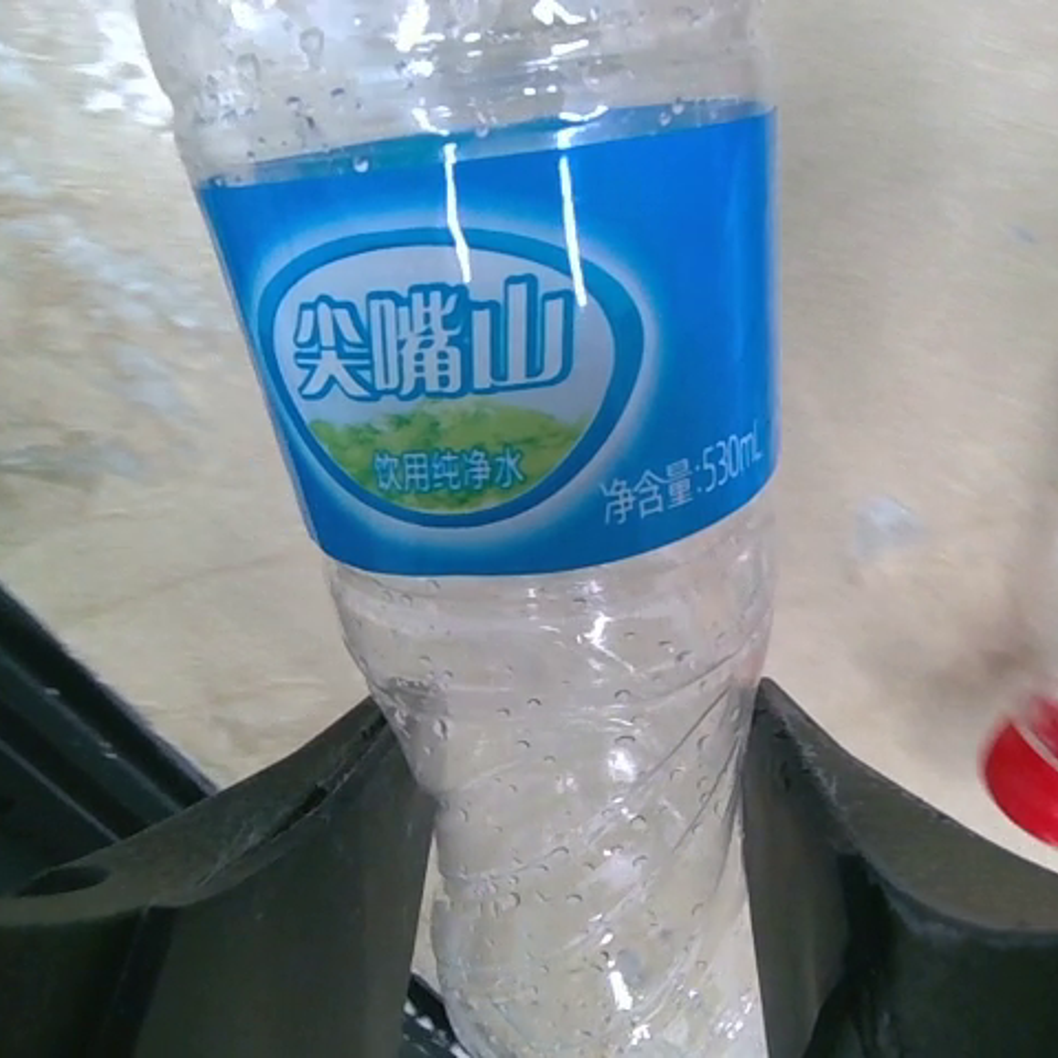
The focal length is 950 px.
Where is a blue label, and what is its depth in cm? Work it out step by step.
Pixel: (503, 303)
Edges: (484, 140), (524, 572)
Size in the image = sqrt((524 - 484)^2 + (572 - 140)^2) = 434 px
Actual size ≈ 4.2 cm
Depth = focal length * actual size / size in the image = 950 * 4.2 / 434 = 9.2 cm
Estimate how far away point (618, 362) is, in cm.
9.0
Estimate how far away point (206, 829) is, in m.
0.09
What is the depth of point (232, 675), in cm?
22.7
